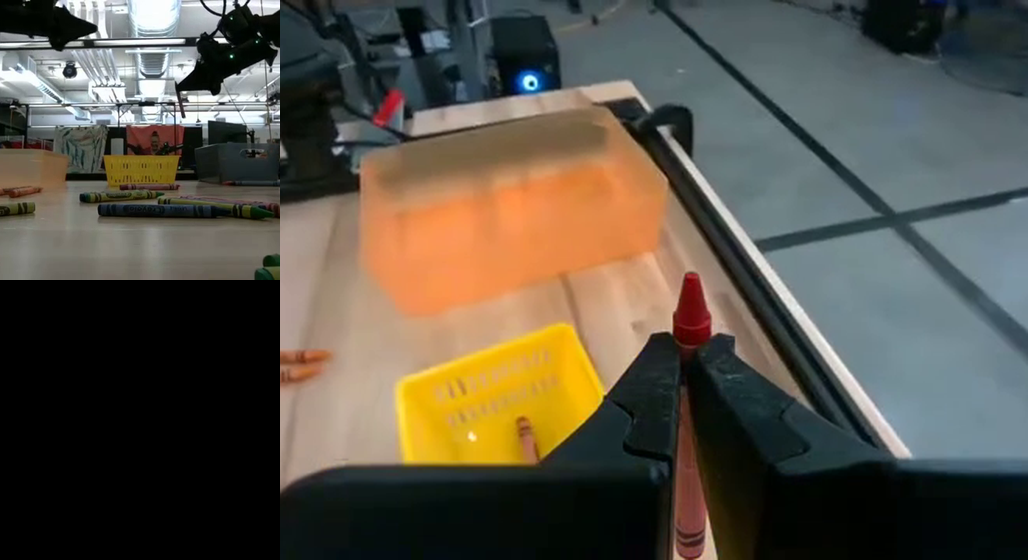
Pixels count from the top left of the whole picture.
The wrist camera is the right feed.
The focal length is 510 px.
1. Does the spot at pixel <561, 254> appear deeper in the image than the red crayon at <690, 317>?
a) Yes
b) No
a)
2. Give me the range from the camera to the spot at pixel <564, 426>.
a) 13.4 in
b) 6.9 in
a)
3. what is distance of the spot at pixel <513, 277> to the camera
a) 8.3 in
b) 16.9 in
b)
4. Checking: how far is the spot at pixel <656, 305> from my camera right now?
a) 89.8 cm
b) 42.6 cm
b)
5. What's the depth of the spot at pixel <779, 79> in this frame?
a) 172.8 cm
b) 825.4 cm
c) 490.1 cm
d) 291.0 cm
d)
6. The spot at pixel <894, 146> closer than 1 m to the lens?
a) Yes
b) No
b)
